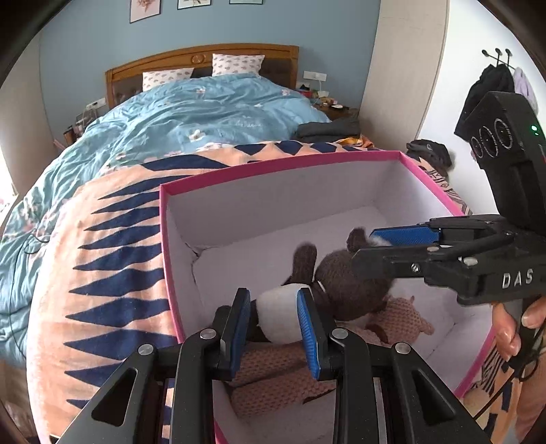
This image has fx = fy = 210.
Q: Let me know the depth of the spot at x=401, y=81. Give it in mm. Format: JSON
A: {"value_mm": 1193}
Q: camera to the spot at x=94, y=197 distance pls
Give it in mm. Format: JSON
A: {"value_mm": 288}
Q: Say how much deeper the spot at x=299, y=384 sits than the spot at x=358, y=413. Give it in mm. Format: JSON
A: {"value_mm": 87}
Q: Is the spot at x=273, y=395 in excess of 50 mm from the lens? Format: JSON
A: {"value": true}
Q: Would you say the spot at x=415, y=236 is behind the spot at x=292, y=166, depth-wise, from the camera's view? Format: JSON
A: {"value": false}
